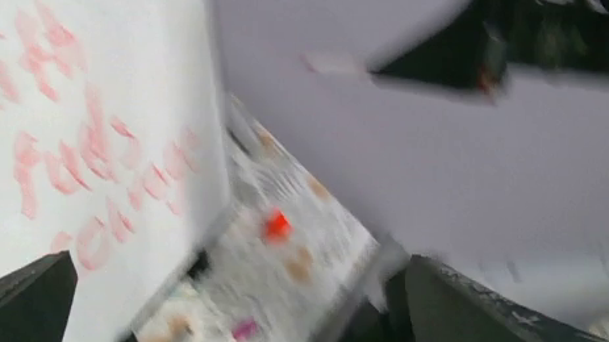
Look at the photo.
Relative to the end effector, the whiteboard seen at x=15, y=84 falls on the left.
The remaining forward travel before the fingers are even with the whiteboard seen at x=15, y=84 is 0.187 m.
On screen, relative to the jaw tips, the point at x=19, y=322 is lower.
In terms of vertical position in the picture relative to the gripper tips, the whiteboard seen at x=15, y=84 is further up.
